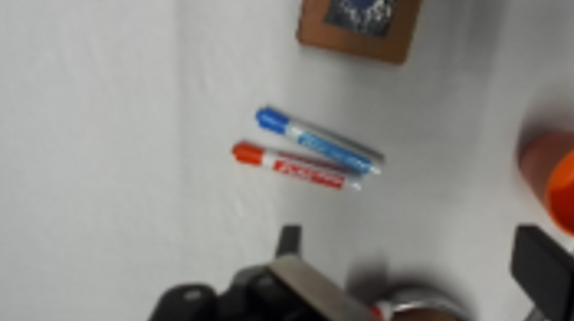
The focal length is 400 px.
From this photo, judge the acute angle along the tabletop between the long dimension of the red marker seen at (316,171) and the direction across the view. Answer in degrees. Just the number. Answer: 14
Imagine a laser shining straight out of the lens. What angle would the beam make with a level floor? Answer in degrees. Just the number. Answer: 72
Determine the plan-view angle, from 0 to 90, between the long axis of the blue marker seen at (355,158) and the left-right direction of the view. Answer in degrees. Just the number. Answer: 24
